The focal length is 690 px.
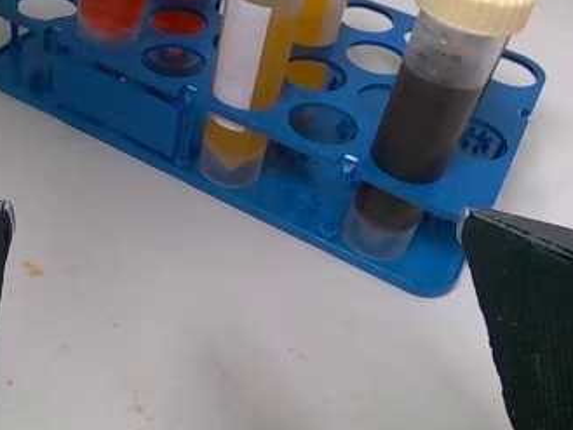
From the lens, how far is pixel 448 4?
0.22 m

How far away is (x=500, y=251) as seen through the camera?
0.315 feet

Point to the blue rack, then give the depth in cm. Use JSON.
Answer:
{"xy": [323, 134], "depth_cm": 28.5}

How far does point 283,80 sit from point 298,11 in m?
0.04

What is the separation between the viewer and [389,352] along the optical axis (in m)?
0.26

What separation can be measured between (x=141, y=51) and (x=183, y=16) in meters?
0.04

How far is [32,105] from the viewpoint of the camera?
12.21 inches

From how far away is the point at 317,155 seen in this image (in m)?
0.26

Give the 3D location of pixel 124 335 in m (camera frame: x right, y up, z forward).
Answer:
(-0.055, -0.041, 0.232)

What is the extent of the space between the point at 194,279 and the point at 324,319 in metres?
0.05

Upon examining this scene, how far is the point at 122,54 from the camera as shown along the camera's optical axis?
282 millimetres

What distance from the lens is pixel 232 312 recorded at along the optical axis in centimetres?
25.2

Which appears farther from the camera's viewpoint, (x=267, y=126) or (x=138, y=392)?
(x=267, y=126)

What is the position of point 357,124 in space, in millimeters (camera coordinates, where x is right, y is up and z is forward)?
(28, 36, 282)

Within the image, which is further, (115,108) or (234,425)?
(115,108)

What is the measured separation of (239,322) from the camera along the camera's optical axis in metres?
0.25

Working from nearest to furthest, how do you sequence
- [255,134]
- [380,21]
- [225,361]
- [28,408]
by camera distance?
[28,408] < [225,361] < [255,134] < [380,21]

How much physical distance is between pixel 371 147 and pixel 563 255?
0.19 metres
